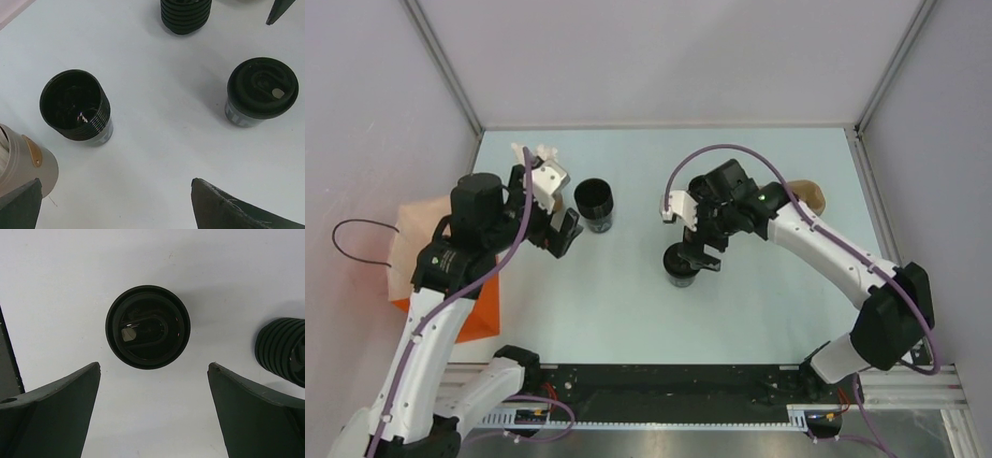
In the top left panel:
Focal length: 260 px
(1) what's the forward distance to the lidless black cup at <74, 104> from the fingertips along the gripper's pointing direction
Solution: Projected onto the approach axis, the distance from the fingertips to the lidless black cup at <74, 104> comes to 24.2 cm.
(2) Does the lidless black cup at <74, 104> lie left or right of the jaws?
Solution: Compared with the jaws, the lidless black cup at <74, 104> is off to the left.
